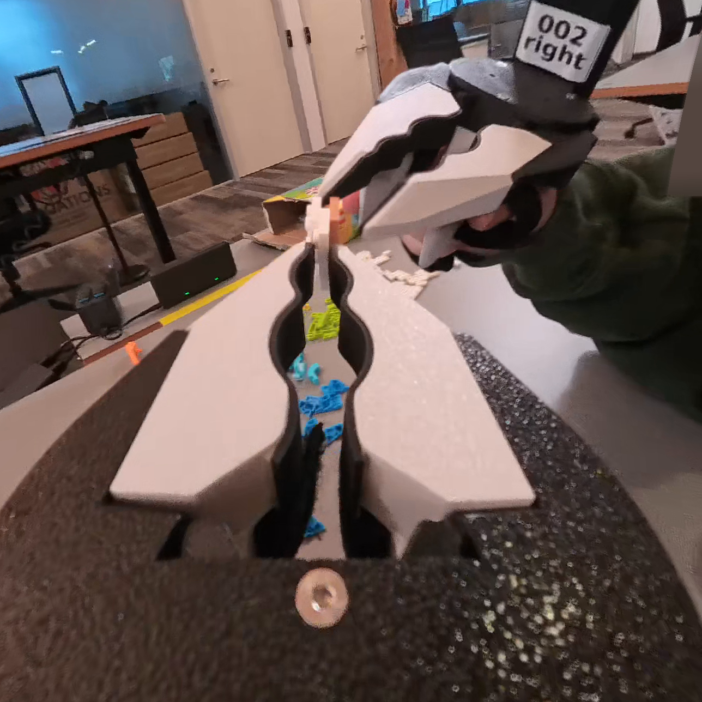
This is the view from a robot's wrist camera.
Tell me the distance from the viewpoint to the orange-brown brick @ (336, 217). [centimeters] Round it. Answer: 14 centimeters
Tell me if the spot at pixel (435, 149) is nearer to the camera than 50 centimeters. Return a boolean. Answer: True
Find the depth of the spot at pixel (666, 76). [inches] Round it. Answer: 56 inches
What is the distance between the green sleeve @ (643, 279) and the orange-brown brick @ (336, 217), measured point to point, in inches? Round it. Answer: 9 inches
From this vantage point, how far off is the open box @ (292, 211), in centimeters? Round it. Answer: 79 centimeters
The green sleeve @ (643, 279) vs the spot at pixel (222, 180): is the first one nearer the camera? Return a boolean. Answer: True
